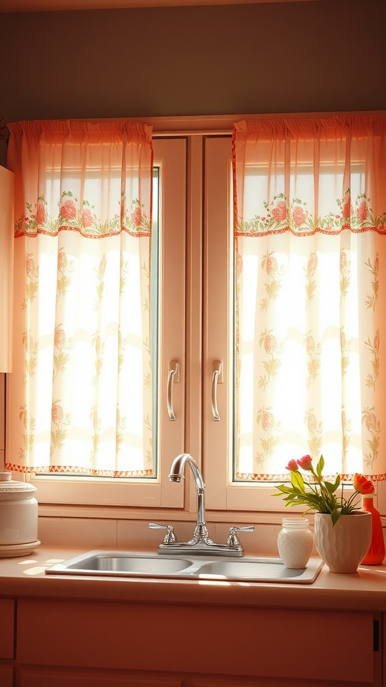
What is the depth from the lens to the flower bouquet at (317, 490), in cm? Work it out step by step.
Edge pixels: (285, 468), (357, 502)
True span across the view ≈ 23.3 cm
Apparent span = √((357 − 285)² + (502 − 468)²) = 80 px
Focal length ≈ 710 px
Depth = focal length × true span / apparent span = 710 × 23.3 / 80 = 206.8 cm
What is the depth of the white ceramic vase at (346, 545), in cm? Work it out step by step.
Edge pixels: (342, 514), (342, 573)
True span across the view ≈ 16.2 cm
Apparent span = 573 − 514 = 59 px
Depth = focal length × true span / apparent span = 710 × 16.2 / 59 = 194.9 cm
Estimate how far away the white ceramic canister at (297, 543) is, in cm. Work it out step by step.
Edge pixels: (295, 518), (295, 569)
True span across the view ≈ 14.7 cm
Apparent span = 569 − 518 = 51 px
Depth = focal length × true span / apparent span = 710 × 14.7 / 51 = 204.6 cm
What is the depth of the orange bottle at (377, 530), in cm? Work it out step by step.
Edge pixels: (373, 495), (372, 565)
True span across the view ≈ 21.2 cm
Apparent span = √((373 − 372)² + (565 − 495)²) = 70 px
Depth = focal length × true span / apparent span = 710 × 21.2 / 70 = 215.0 cm
